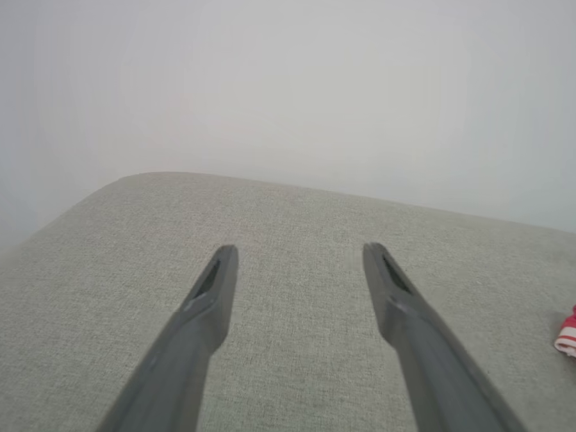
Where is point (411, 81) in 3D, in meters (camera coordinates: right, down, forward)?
(0.205, -0.225, 0.503)

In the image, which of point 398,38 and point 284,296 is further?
point 398,38

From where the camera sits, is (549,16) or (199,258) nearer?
(199,258)

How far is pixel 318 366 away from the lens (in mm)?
214

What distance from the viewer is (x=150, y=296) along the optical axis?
0.267m

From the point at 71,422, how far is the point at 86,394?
0.054 ft

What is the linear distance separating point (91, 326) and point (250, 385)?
13.4cm

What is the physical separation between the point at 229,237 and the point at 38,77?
52.0 cm

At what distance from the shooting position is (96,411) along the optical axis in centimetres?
19.6

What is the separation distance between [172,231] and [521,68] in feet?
1.900

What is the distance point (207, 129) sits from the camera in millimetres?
578

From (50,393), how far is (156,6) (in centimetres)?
52.5

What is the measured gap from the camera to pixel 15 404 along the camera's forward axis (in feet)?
0.652

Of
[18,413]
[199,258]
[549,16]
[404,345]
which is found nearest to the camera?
[404,345]

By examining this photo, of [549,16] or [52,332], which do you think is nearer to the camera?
[52,332]

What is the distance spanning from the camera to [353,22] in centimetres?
46.8

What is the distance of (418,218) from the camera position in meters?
0.368

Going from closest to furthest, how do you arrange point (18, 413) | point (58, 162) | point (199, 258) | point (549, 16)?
1. point (18, 413)
2. point (199, 258)
3. point (549, 16)
4. point (58, 162)

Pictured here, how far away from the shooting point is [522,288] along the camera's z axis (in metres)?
0.271

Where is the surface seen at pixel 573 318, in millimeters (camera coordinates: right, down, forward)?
(229, 83, 237)

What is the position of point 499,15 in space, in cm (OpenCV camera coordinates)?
(32.2, -30.6, 44.0)

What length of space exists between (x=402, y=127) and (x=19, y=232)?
859 mm

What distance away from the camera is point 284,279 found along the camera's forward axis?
0.279m
